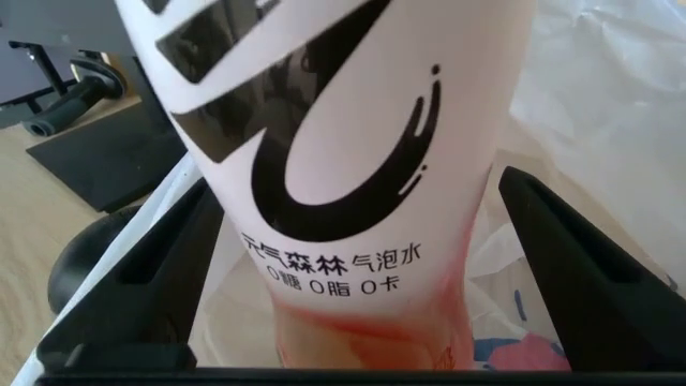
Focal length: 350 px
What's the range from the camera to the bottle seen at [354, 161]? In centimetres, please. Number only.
5.2
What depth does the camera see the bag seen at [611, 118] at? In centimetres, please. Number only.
13.1
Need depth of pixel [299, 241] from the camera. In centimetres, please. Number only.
6.3
